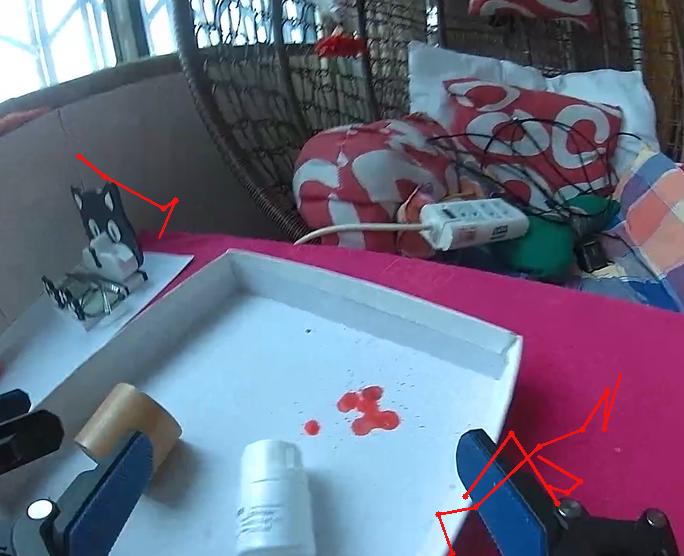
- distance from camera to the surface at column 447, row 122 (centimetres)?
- approximately 64.9 cm
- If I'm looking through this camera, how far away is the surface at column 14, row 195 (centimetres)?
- approximately 31.1 cm
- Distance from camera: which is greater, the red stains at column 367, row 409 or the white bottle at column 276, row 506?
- the red stains
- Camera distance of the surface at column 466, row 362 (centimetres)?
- approximately 23.4 cm
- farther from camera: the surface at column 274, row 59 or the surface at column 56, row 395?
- the surface at column 274, row 59
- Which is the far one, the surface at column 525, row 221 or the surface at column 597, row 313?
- the surface at column 525, row 221
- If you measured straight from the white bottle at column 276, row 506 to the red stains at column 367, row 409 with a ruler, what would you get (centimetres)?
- approximately 9.3 cm
